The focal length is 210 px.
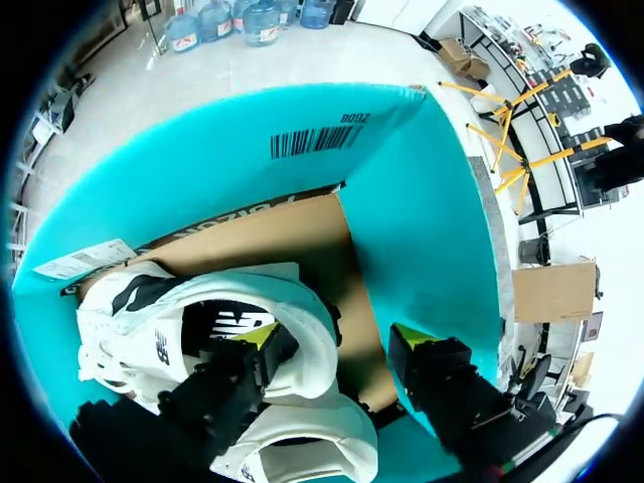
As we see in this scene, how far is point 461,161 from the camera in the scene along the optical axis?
0.222 ft

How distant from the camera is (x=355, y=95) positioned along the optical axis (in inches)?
2.45

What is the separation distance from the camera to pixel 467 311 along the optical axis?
87 millimetres

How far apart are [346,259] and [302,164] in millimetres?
116

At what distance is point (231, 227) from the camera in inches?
7.12

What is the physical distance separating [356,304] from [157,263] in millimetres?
213

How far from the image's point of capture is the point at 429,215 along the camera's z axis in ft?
0.32

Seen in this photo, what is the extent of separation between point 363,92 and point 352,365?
0.23 m

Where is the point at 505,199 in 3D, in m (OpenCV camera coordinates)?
(1.531, -0.436, 1.440)

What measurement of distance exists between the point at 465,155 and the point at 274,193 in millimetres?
123

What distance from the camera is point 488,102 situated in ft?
4.25

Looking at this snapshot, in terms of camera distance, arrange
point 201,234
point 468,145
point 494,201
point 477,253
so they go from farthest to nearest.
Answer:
point 468,145, point 494,201, point 201,234, point 477,253

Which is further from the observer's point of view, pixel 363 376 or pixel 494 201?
pixel 494 201

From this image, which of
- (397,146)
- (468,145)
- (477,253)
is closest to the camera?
(477,253)

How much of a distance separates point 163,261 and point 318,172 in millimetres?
176

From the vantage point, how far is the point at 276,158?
94mm

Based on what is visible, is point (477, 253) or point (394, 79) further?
point (394, 79)

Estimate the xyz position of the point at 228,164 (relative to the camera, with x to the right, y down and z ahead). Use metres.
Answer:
(-0.049, -0.038, 0.081)

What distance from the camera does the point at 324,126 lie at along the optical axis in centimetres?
7.8

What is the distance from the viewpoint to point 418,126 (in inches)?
3.13

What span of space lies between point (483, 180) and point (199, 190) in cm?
39.5

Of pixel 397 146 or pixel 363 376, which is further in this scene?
pixel 363 376

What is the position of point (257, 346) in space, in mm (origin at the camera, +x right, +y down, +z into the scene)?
(-34, 42, 78)
